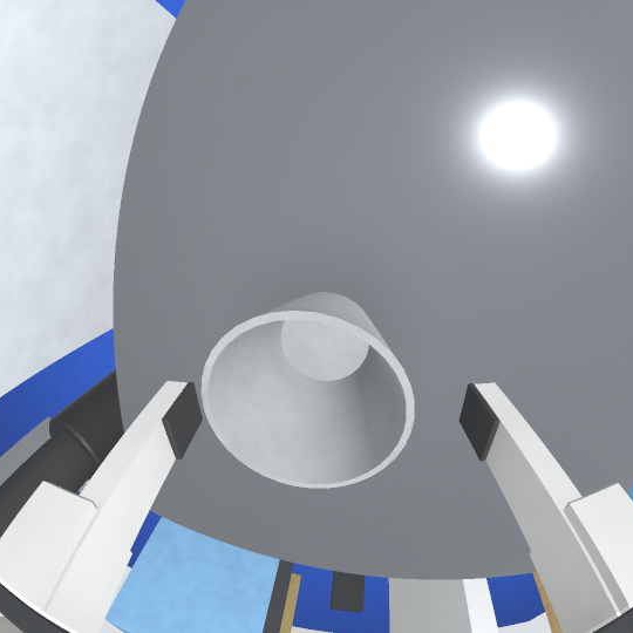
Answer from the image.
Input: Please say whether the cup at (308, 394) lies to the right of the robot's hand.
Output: No.
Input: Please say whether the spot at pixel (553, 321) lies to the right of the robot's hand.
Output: Yes.
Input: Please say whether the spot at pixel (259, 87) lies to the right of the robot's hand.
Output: No.
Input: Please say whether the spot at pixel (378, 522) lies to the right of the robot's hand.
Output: Yes.
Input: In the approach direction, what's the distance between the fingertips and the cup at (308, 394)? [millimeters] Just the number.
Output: 59
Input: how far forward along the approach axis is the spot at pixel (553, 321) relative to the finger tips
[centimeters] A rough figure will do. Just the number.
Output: 6
